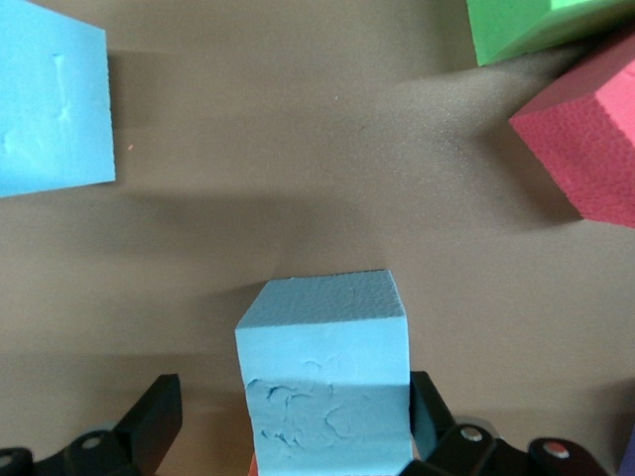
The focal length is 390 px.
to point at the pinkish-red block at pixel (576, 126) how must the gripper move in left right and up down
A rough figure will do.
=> 10 centimetres to the right and 10 centimetres up should do it.
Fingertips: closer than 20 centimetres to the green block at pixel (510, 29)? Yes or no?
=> Yes
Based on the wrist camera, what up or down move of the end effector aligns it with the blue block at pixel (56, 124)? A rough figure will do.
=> A correction of 11 centimetres up.
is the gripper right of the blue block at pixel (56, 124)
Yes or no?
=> Yes
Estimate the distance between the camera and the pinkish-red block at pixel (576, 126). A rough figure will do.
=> I'd estimate 13 centimetres.
